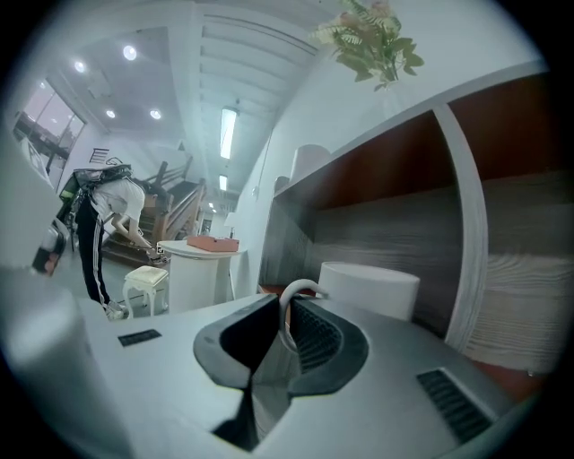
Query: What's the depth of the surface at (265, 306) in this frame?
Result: 0.085 metres
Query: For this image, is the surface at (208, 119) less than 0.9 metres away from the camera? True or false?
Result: False
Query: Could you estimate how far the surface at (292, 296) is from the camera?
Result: 0.098 metres
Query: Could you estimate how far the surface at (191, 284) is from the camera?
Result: 0.651 metres
